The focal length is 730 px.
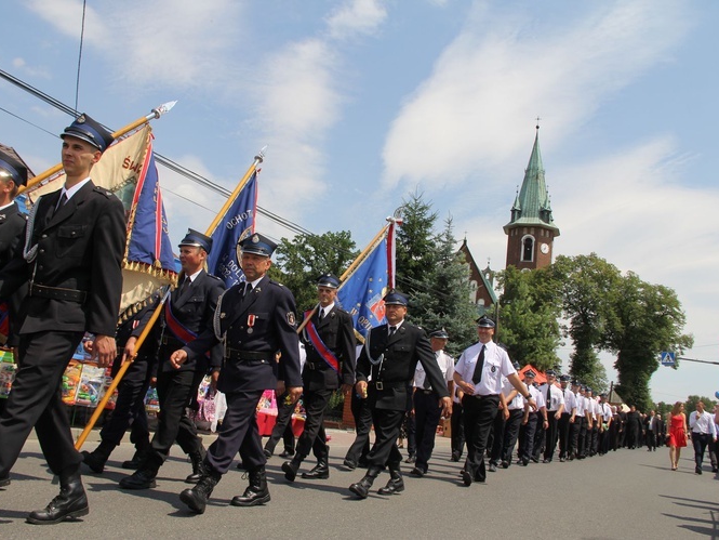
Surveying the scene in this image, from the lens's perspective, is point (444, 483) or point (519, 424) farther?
point (519, 424)

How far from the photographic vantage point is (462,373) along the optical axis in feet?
32.4

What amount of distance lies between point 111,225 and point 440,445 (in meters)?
15.7

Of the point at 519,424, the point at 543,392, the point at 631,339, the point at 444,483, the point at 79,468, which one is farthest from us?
the point at 631,339

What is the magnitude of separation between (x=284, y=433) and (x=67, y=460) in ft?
21.8

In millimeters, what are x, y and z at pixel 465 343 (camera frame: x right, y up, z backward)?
(3805, -2641, -26145)

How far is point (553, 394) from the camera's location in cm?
1707

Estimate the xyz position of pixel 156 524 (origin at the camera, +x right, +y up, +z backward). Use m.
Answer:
(-1.34, -1.67, -4.78)

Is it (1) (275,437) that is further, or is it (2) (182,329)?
(1) (275,437)

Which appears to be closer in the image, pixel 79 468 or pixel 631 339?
pixel 79 468

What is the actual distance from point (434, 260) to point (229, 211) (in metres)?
18.4

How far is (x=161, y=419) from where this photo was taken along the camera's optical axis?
6089 mm

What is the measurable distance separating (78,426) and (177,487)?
16.1ft

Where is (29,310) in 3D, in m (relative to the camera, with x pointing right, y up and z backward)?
(-1.92, -0.23, -4.23)

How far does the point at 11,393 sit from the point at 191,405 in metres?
2.66

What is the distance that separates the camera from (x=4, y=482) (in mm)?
5435

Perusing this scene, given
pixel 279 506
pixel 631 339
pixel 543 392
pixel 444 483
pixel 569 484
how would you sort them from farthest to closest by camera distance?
1. pixel 631 339
2. pixel 543 392
3. pixel 569 484
4. pixel 444 483
5. pixel 279 506

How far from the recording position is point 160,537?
444cm

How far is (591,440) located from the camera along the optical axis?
71.1 feet

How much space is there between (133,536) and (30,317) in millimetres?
1444

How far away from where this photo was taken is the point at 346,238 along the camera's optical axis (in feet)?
109

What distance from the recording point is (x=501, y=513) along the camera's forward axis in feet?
23.6

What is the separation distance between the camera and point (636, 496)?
10.9 meters
